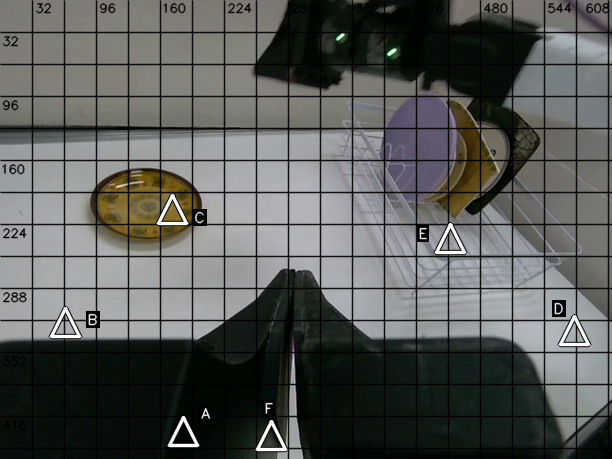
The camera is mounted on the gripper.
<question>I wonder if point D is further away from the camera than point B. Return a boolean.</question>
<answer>True</answer>
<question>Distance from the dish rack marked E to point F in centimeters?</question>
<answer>68.1 cm</answer>
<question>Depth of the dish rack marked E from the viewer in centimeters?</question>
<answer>70.5 cm</answer>
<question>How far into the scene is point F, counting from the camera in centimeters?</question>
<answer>8.3 cm</answer>
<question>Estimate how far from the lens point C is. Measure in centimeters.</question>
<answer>54.7 cm</answer>
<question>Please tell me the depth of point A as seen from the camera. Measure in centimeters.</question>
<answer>3.8 cm</answer>
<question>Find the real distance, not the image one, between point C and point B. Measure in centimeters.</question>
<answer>20.8 cm</answer>
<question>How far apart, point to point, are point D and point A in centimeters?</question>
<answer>76.7 cm</answer>
